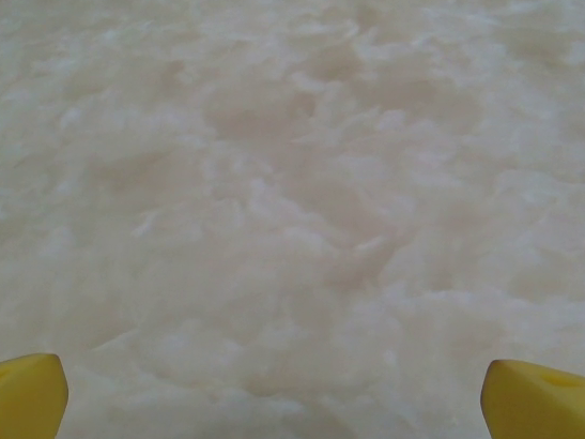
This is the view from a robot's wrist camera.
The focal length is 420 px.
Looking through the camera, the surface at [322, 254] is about 211 millimetres away.
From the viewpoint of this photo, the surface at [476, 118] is 253 millimetres away.
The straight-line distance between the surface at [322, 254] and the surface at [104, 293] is 110 millimetres.
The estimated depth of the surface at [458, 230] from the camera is 215 millimetres.
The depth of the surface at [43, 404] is 83 millimetres.
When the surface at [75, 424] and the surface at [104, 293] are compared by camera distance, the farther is the surface at [104, 293].
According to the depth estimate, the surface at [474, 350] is 184 millimetres from the camera.
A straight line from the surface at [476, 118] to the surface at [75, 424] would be 262 millimetres long.
